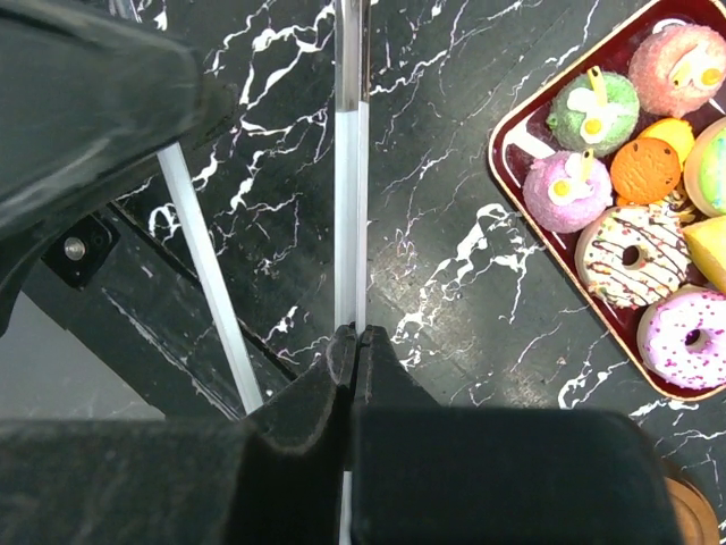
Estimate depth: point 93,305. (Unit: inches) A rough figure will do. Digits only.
18
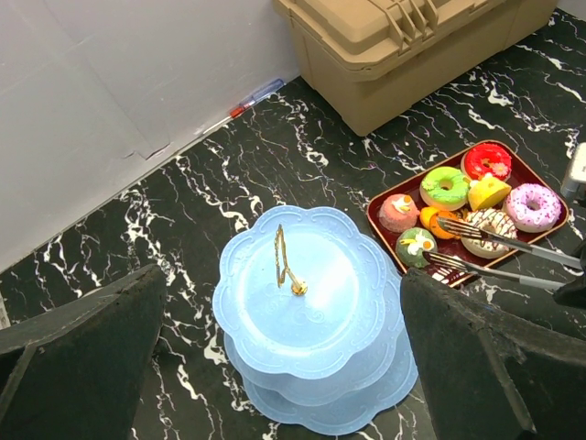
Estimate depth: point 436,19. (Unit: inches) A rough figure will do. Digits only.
20
